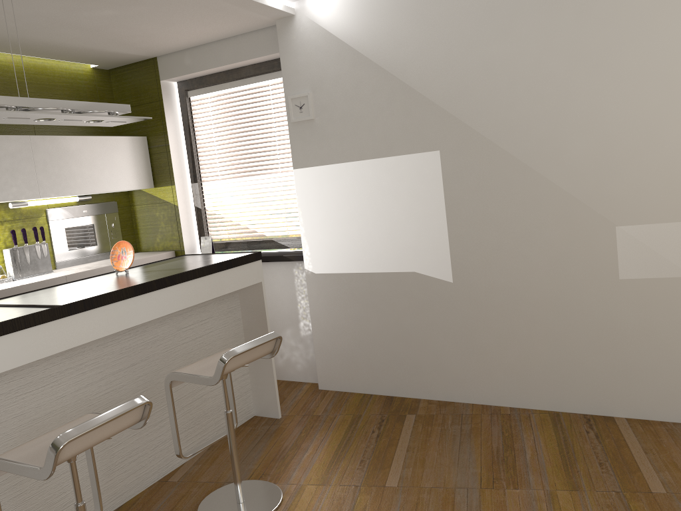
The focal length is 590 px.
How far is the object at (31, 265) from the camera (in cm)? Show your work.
Endpoints: (5, 265), (50, 257)
Physical size ≈ 33.1 cm
Size in pixels = √((50 − 5)² + (265 − 257)²) = 46 px
Depth = focal length × physical size ÷ size in pixels = 590 × 33.1 ÷ 46 = 424.5 cm
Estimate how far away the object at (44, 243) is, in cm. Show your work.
Endpoints: (41, 226), (47, 256)
Physical size ≈ 22.5 cm
Size in pixels = √((47 − 41)² + (256 − 226)²) = 31 px
Depth = focal length × physical size ÷ size in pixels = 590 × 22.5 ÷ 31 = 428.2 cm
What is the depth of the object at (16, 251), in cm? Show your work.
Endpoints: (11, 230), (18, 278)
Physical size ≈ 34.4 cm
Size in pixels = √((18 − 11)² + (278 − 230)²) = 49 px
Depth = focal length × physical size ÷ size in pixels = 590 × 34.4 ÷ 49 = 414.2 cm
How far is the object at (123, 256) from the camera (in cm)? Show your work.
Endpoints: (121, 240), (121, 271)
Physical size ≈ 18.5 cm
Size in pixels = 271 − 240 = 31 px
Depth = focal length × physical size ÷ size in pixels = 590 × 18.5 ÷ 31 = 352.1 cm
